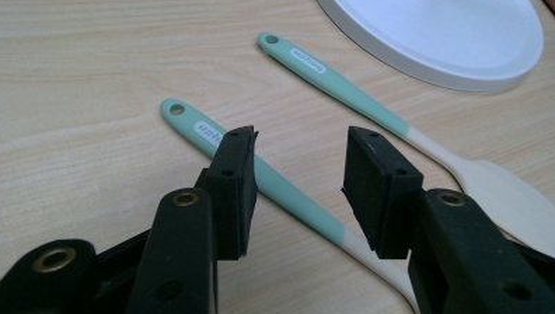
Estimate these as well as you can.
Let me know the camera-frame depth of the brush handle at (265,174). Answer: It's about 5.7 in away.
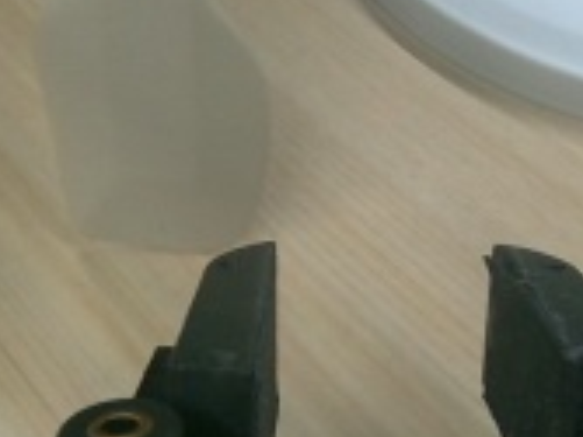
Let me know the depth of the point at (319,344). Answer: It's about 5.9 in away.
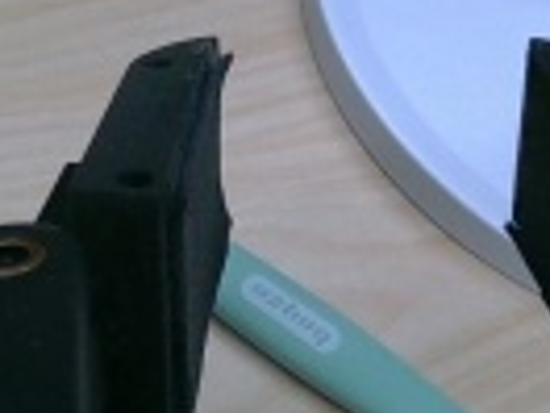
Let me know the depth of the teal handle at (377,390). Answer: It's about 7.8 in away.
